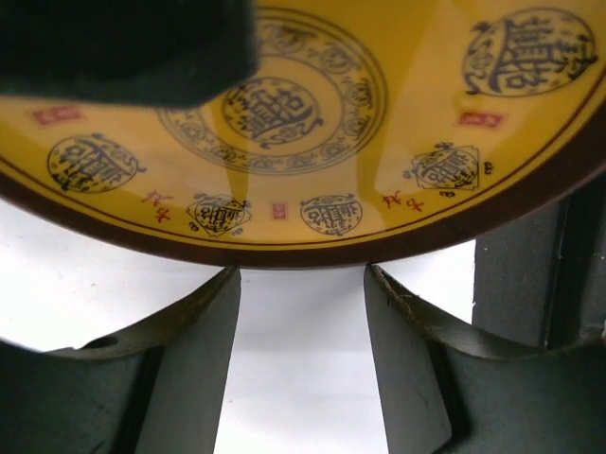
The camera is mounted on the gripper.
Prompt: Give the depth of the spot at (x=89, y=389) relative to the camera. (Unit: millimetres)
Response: 49 millimetres.

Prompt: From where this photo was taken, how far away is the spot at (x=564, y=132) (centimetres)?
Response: 10 centimetres.

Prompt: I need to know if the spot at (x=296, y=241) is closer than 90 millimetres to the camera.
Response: No.

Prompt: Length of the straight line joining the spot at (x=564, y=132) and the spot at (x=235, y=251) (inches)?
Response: 4 inches.

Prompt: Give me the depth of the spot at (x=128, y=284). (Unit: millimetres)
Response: 181 millimetres.

